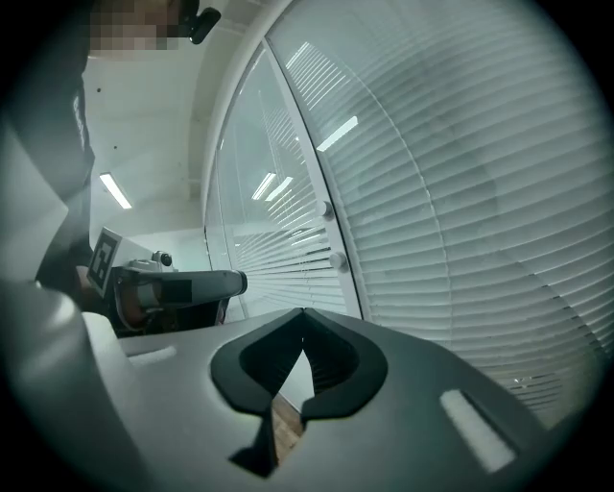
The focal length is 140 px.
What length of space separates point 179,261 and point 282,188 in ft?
12.608

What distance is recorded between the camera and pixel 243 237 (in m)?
0.713

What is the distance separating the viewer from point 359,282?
27.1cm

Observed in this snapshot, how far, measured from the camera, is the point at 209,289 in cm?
10.7

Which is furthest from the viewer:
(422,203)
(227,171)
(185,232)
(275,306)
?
(185,232)

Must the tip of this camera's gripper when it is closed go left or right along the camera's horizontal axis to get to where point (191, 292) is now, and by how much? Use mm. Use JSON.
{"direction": "left", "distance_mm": 92}

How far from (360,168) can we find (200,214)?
4193 millimetres

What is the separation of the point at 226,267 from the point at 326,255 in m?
1.100

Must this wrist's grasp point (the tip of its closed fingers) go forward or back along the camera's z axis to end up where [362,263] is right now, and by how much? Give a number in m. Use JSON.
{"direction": "forward", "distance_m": 0.158}

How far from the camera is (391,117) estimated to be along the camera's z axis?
0.594ft

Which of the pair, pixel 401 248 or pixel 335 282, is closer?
pixel 401 248

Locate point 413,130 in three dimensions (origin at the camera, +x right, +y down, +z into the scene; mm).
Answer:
(168, -179, 165)

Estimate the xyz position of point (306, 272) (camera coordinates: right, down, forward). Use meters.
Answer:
(-0.003, 0.078, 0.376)

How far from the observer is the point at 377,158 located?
220 millimetres

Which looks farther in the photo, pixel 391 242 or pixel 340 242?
pixel 340 242

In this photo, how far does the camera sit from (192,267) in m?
2.898

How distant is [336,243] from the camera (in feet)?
0.944

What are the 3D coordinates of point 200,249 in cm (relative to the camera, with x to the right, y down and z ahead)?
(-262.2, 16.1, 308.9)

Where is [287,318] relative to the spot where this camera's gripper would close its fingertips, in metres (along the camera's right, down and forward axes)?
(-0.006, -0.003, -0.018)

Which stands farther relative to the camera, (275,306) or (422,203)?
(275,306)

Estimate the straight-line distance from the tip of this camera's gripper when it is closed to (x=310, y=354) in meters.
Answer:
0.035

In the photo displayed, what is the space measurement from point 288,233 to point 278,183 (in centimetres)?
15.6

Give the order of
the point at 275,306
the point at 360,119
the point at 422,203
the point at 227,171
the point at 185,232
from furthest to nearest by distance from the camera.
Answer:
the point at 185,232 > the point at 227,171 > the point at 275,306 > the point at 360,119 > the point at 422,203

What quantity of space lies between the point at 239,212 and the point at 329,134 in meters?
0.608

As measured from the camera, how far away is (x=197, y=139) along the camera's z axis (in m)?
1.682

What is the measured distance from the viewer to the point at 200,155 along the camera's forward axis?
201.7 cm

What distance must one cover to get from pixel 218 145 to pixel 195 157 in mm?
1698
